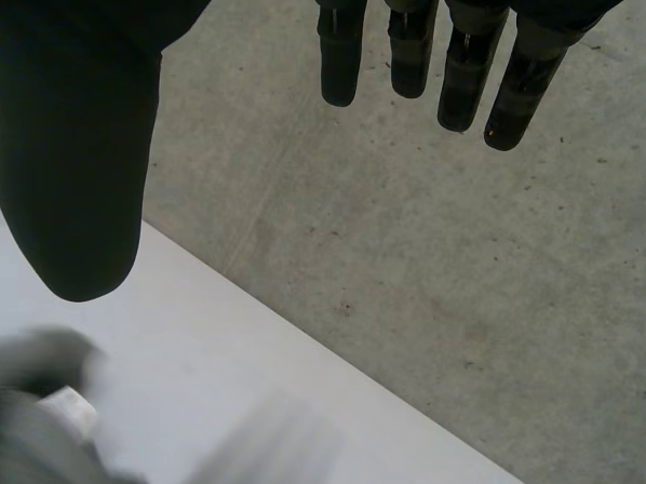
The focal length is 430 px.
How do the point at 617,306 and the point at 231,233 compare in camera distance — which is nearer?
the point at 617,306

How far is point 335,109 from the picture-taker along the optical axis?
0.655 m

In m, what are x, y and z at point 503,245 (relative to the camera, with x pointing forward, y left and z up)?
(0.605, -0.259, -0.006)

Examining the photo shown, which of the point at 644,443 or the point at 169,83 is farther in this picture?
the point at 169,83

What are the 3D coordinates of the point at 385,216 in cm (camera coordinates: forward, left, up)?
(64.9, -9.5, 3.8)

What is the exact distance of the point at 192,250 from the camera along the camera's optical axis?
0.751 m

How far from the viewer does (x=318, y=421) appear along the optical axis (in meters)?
0.536

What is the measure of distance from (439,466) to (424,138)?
1.476ft

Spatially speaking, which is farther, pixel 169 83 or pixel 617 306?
pixel 169 83

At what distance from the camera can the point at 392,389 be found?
26.31 inches

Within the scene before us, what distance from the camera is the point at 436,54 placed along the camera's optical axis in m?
0.604

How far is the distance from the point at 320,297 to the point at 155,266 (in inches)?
10.34

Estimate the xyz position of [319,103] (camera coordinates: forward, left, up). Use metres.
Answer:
(0.662, 0.006, 0.215)

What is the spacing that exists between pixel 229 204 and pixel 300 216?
12.9 cm

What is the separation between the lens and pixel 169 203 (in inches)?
29.74

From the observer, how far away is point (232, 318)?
2.092ft

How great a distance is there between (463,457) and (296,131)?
54.7 cm

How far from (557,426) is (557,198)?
32.8 cm

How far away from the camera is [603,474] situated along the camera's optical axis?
1.953 feet

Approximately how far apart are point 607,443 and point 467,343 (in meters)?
0.232

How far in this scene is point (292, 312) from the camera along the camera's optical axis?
2.323 ft
